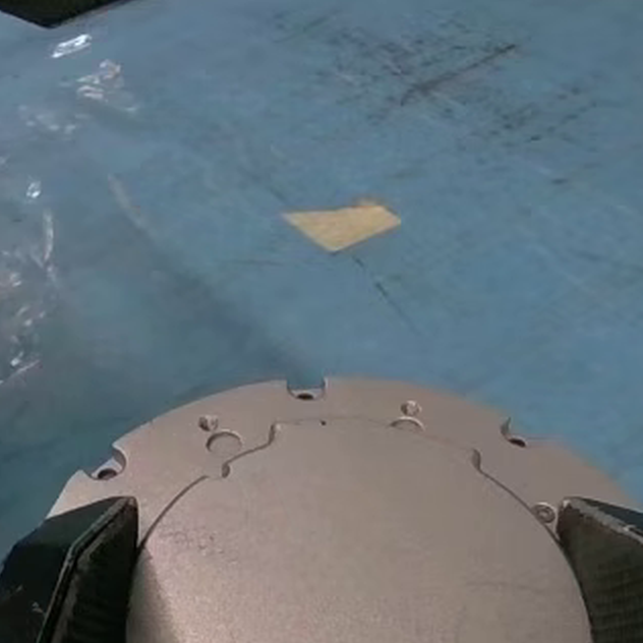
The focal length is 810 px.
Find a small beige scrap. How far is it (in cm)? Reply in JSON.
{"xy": [332, 228], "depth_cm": 23.6}
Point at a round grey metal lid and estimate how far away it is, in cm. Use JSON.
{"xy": [359, 641], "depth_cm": 8.7}
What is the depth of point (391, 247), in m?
0.225
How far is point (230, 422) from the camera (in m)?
0.119
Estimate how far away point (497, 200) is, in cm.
23.1
